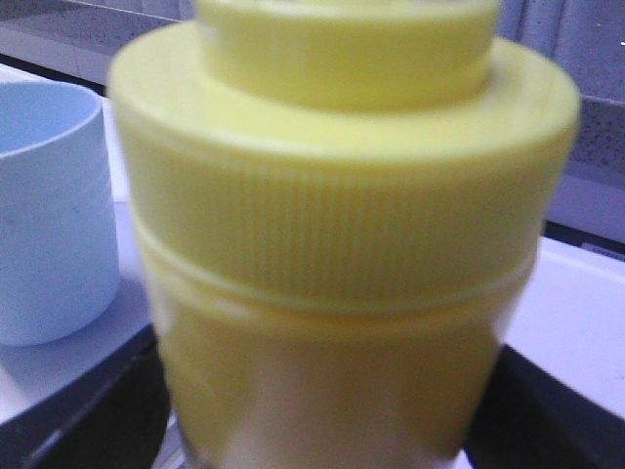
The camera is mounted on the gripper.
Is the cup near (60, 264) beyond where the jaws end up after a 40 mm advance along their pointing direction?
Yes
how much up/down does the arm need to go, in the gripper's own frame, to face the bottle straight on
Offset is 56 mm up.
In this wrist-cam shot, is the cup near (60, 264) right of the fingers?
No
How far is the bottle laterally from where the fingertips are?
2 mm right, roughly.
